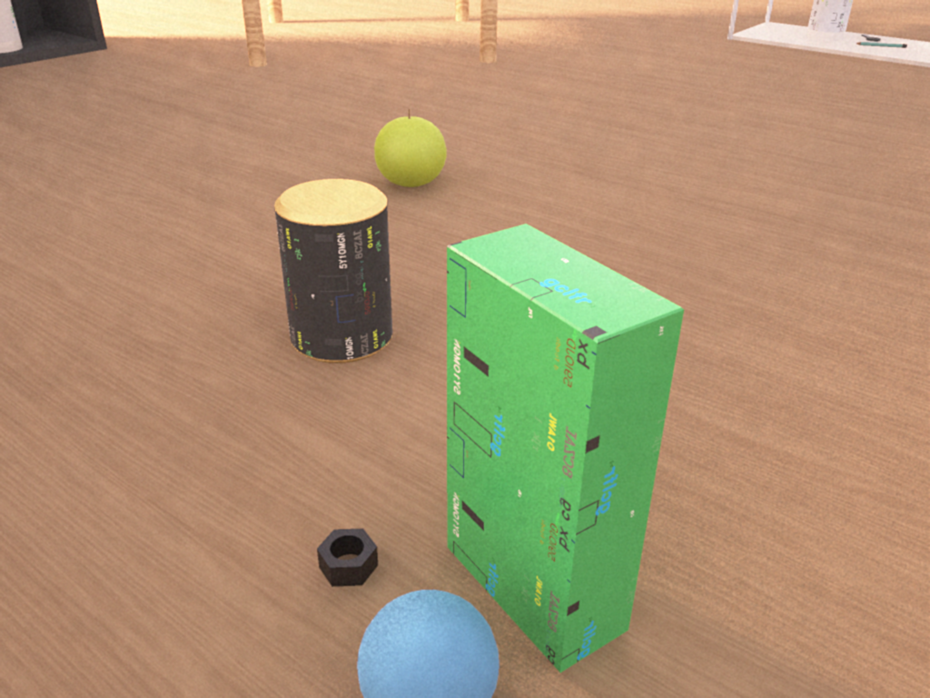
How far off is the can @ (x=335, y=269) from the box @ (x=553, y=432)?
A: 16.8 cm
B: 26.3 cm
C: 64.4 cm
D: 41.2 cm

B

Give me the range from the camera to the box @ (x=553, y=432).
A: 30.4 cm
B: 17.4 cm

A

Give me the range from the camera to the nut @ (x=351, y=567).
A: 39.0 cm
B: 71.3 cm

A

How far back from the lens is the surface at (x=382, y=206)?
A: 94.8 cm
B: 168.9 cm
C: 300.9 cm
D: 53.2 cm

D

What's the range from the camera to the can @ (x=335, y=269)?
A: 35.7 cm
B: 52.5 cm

B

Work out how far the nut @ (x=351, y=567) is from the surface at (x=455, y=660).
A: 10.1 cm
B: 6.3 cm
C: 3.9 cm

A

